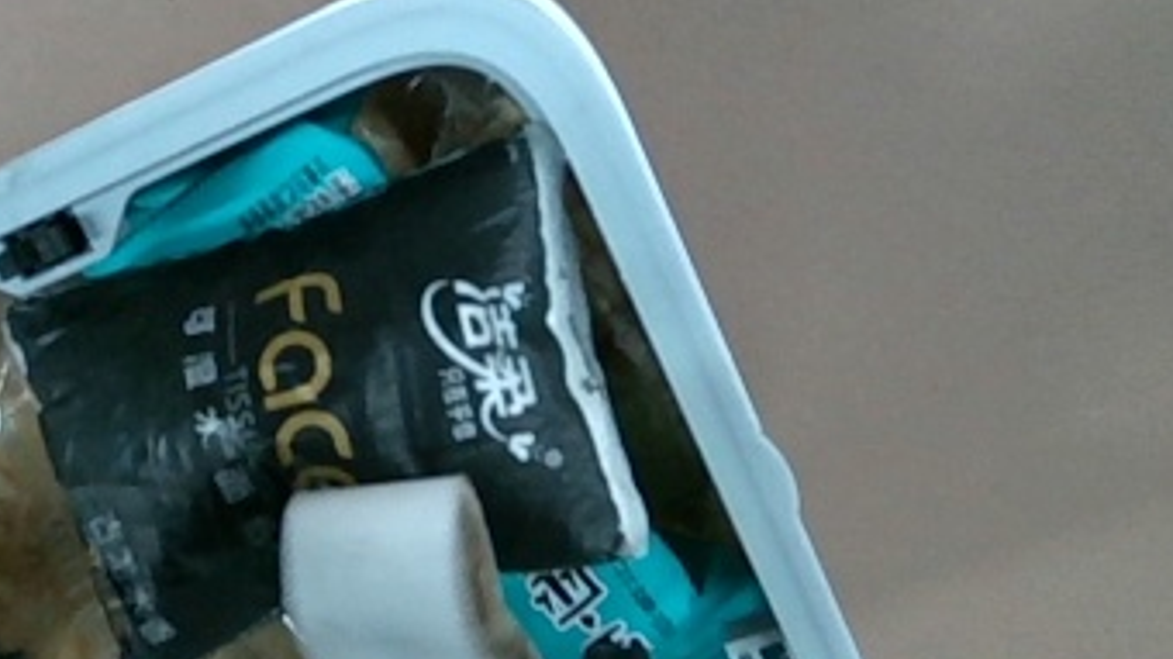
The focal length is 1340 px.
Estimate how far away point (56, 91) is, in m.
0.28
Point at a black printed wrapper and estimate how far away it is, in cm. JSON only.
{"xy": [391, 339], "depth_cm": 15.8}
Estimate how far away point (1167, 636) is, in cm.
28.7
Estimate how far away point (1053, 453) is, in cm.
28.1
